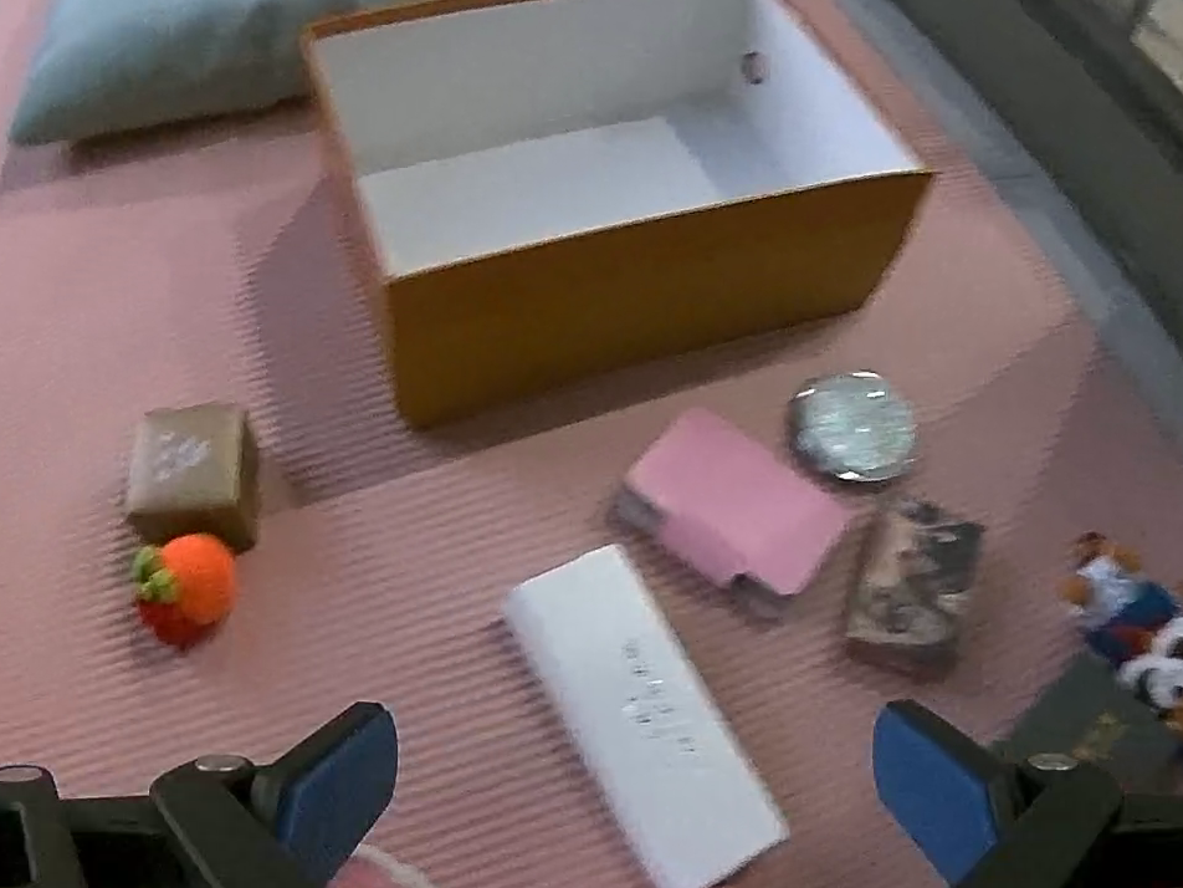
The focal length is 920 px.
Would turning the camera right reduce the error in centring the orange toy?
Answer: no
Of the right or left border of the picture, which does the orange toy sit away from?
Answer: right
